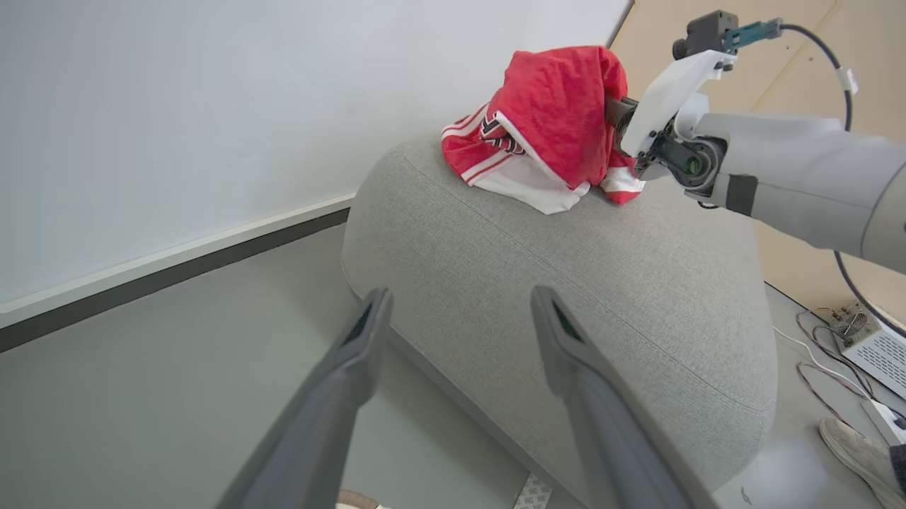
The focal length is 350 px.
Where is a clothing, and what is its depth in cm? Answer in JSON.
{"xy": [559, 107], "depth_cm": 34.3}
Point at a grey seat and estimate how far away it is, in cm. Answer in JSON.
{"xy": [565, 233], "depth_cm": 38.3}
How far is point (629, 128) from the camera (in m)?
0.324
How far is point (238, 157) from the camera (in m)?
0.506
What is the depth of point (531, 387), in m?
0.391
